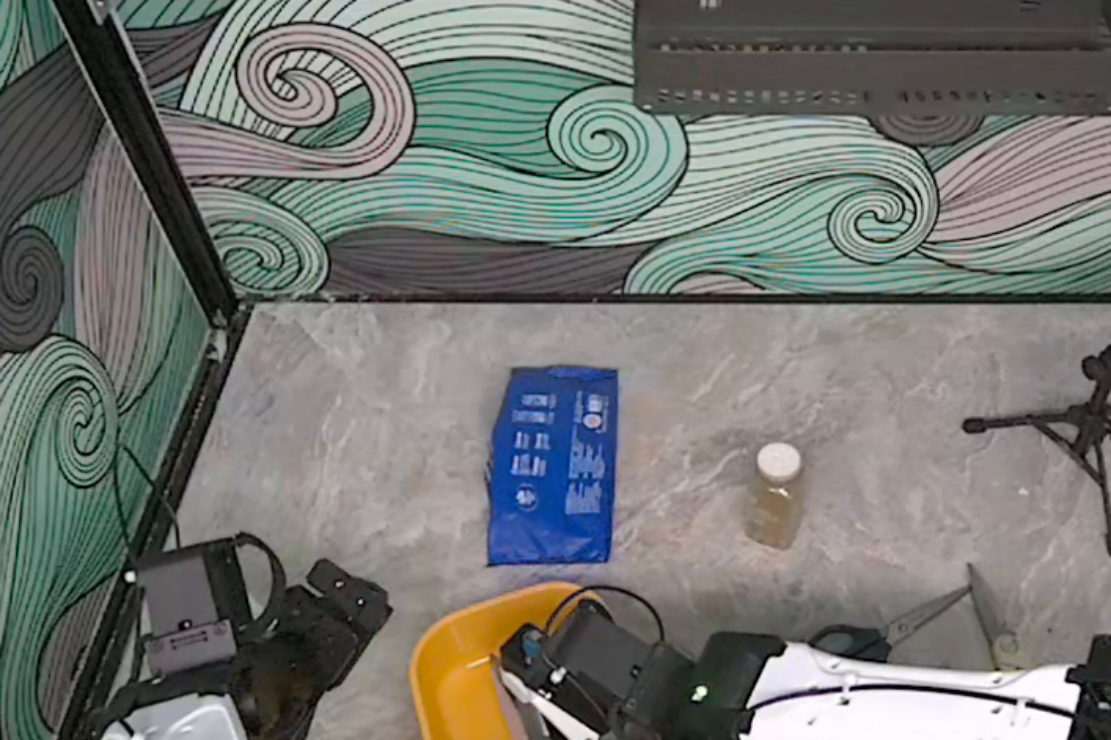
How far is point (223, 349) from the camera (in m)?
1.234
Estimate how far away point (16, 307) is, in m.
0.922
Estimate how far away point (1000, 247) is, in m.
1.232
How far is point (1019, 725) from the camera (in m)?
0.518
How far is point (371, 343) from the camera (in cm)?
120.5
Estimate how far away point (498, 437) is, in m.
1.076
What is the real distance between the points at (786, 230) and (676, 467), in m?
0.295
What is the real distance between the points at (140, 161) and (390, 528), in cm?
43.7
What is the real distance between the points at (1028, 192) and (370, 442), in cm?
71.3
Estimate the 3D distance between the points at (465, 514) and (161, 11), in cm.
52.6
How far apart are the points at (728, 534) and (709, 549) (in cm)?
2.4
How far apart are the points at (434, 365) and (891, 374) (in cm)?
47.3
